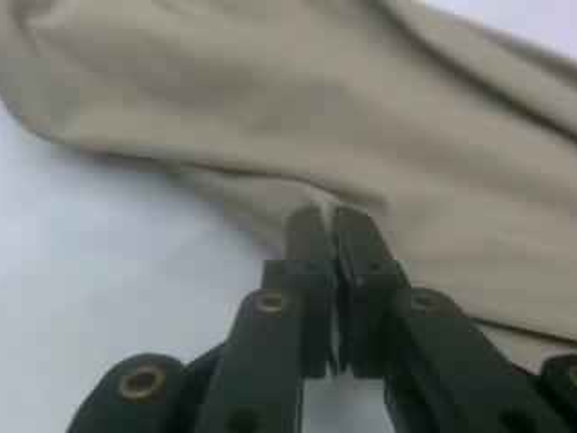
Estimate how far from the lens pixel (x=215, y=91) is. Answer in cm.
12.2
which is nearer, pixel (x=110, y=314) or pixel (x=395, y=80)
pixel (x=110, y=314)
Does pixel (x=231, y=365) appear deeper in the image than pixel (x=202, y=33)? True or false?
false
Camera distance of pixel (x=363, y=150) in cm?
13.0
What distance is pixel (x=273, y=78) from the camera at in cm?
12.3
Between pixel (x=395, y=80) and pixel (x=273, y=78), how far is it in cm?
5.4
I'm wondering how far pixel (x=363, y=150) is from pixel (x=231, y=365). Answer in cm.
9.1
